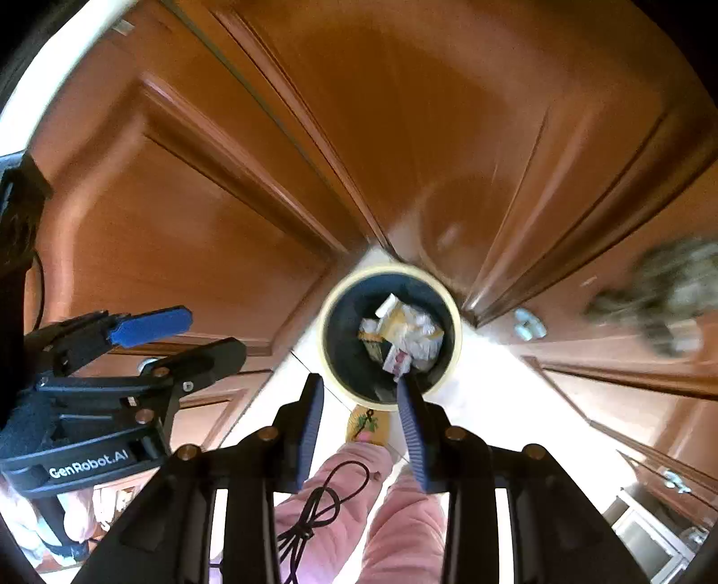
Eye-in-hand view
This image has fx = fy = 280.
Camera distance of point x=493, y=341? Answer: Approx. 57 cm
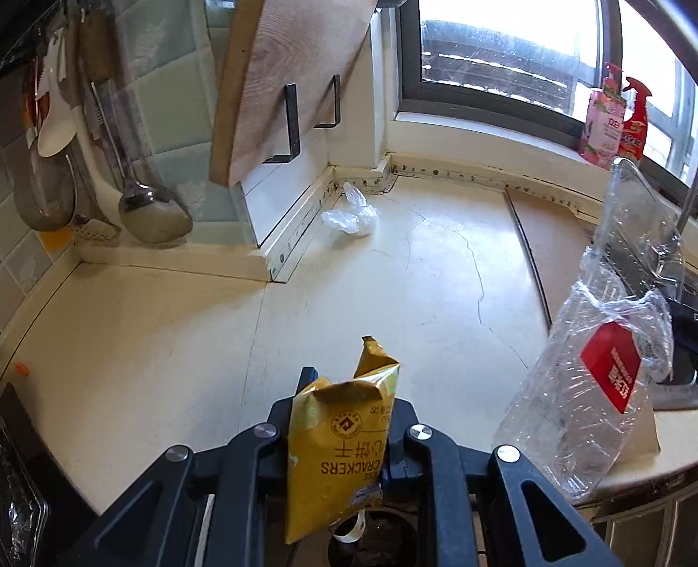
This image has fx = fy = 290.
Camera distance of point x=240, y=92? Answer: Approx. 15 cm
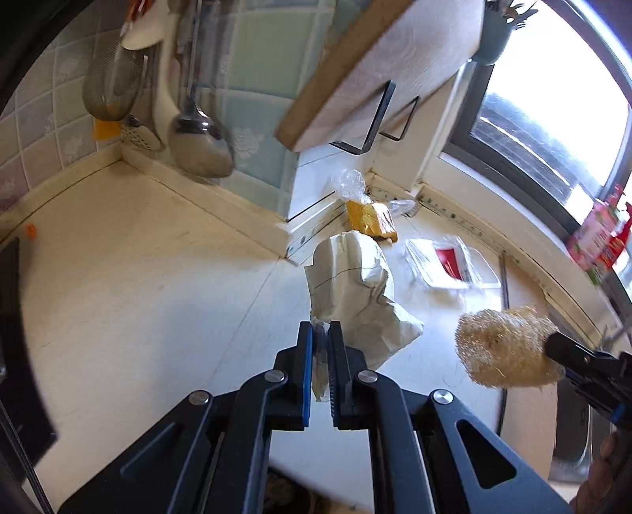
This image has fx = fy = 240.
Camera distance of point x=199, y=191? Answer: Approx. 26 cm
